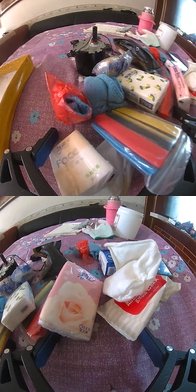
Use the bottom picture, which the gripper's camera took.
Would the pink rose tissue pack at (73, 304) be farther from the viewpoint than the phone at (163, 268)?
no
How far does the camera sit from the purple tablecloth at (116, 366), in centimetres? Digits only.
8.2
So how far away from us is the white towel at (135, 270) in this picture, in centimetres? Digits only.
9.0
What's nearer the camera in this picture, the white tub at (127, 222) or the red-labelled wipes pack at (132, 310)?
red-labelled wipes pack
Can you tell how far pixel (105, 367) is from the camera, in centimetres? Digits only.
8.2
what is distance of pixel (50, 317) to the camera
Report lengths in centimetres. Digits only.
7.1
